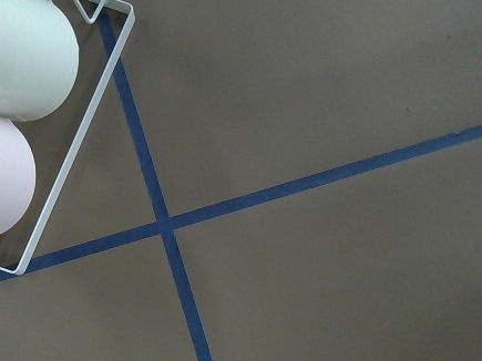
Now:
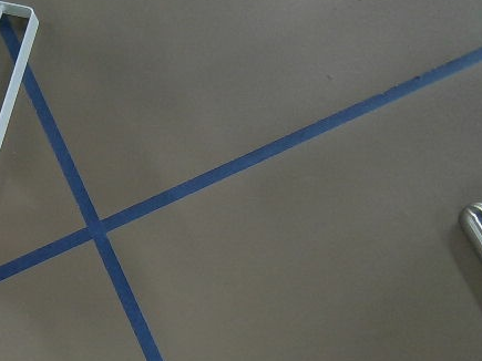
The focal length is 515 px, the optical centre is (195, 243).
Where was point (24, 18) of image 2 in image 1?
[123, 13]
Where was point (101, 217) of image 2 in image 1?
[171, 214]
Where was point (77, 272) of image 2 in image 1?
[141, 263]
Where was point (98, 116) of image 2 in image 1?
[180, 118]
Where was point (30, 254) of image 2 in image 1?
[100, 239]
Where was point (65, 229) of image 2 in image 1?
[136, 221]
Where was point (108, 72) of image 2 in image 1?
[195, 76]
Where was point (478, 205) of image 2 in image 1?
out of view
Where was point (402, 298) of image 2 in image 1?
[449, 334]
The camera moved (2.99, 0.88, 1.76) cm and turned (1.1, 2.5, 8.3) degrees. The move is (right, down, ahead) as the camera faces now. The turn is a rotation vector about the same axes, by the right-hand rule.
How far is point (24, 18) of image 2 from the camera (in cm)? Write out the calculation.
Same point in image 1: (123, 13)
Lens distortion: small
Corrected for the turn = (123, 13) rotated by (-1.1, -2.5, -8.3) degrees = (69, 37)
Shift in x = 69 - 24 = 45 px
Pixels from centre = 69 - 195 = -126 px
Depth = (focal length * move right - pixels from centre * move ahead) / shift = (515 * 2.99 - (-126) * 1.76) / 45 = (1539.85 - (-221.76)) / 45 = 1761.61 / 45 = 39.1 cm
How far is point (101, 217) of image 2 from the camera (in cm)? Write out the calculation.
Same point in image 1: (171, 214)
Lens distortion: small
Corrected for the turn = (171, 214) rotated by (-1.1, -2.5, -8.3) degrees = (145, 229)
Shift in x = 145 - 101 = 44 px
Pixels from centre = 145 - 195 = -50 px
Depth = (focal length * move right - pixels from centre * move ahead) / shift = (515 * 2.99 - (-50) * 1.76) / 44 = (1539.85 - (-88)) / 44 = 1627.85 / 44 = 37.0 cm
